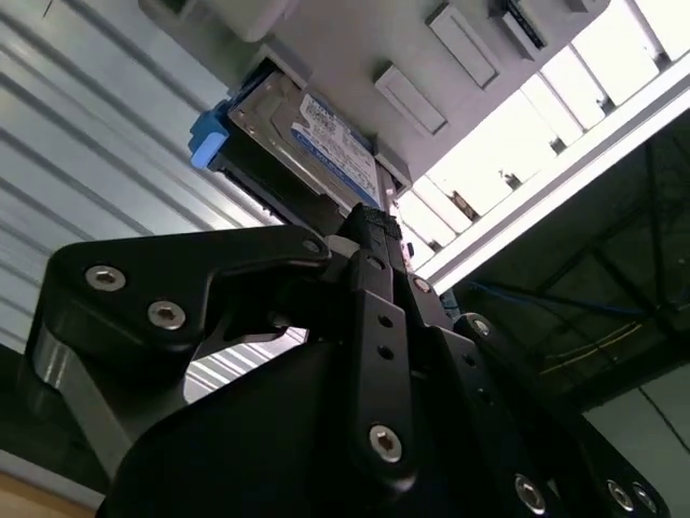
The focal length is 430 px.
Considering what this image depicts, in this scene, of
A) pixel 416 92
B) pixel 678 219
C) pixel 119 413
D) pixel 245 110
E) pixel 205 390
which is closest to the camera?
pixel 119 413

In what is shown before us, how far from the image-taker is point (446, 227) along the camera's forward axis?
0.352 meters

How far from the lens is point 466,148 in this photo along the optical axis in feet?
1.039

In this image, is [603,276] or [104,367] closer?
[104,367]

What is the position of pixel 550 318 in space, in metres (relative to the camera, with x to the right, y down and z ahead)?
(0.668, 0.199, 1.372)

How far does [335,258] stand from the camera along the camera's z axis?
0.401 ft

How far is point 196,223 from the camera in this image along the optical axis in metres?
0.354

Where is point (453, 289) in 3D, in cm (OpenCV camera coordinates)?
(34.5, 10.2, 133.9)

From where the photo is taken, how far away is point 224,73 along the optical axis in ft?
0.940

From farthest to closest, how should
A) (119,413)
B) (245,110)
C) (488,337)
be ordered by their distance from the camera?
(245,110) → (488,337) → (119,413)

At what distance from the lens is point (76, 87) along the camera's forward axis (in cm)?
29.7

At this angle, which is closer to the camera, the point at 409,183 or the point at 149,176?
the point at 409,183

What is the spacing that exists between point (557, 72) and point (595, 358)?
140.8 cm

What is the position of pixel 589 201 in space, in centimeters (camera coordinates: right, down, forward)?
(68.4, -15.5, 118.0)

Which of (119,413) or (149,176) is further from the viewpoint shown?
(149,176)

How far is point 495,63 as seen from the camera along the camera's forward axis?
10.59 inches

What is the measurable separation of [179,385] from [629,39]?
0.338m

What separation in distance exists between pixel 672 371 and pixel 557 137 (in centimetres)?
130.9

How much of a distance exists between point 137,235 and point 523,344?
1.374 metres

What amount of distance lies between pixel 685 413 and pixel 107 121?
1503 millimetres

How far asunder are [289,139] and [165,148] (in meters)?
0.180

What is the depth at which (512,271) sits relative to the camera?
4.274ft

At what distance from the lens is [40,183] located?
33.5 cm
